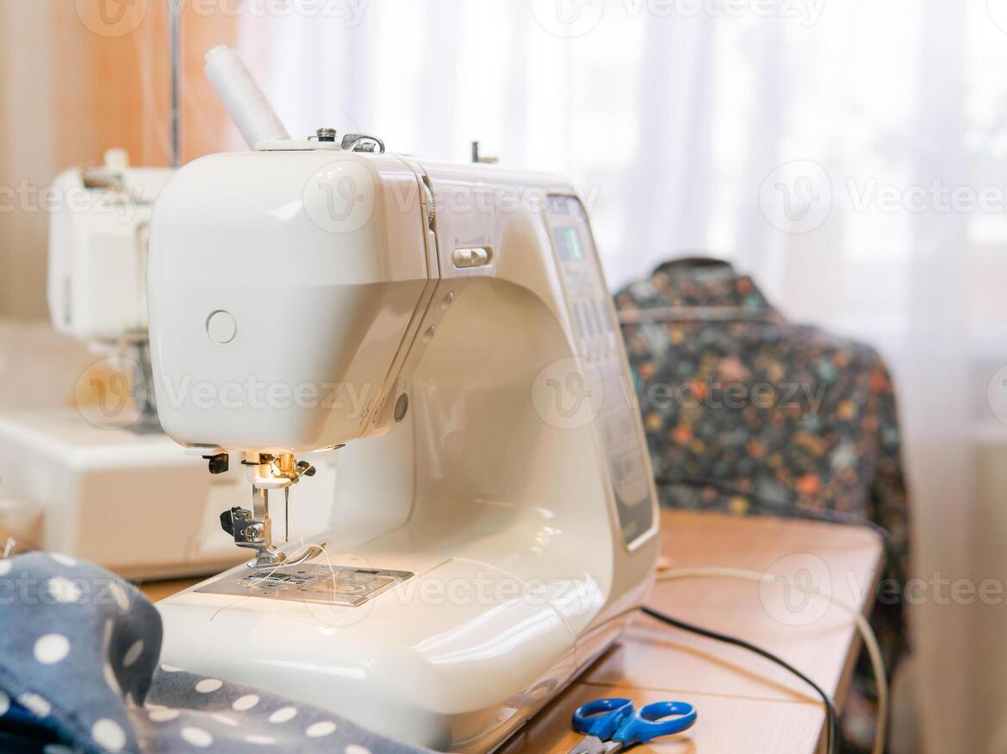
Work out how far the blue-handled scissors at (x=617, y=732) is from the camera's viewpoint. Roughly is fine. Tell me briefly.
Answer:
38 in.
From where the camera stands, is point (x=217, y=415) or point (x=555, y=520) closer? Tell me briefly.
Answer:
Point (x=217, y=415), it seems.
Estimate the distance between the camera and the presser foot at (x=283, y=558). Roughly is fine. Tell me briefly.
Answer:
Roughly 38 in from the viewpoint.
